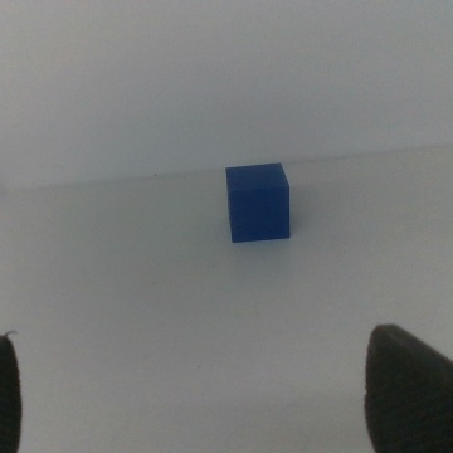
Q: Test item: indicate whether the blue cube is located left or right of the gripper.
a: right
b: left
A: a
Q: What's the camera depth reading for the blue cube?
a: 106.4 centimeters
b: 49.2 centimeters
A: b
